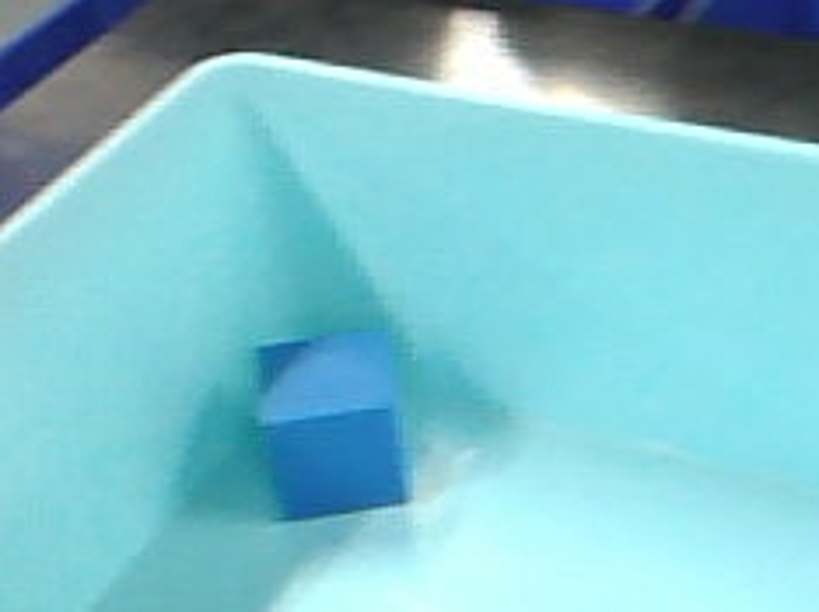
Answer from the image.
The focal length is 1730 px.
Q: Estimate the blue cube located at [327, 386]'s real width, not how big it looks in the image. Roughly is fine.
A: around 3 centimeters
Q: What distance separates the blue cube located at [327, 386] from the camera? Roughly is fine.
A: around 45 centimeters
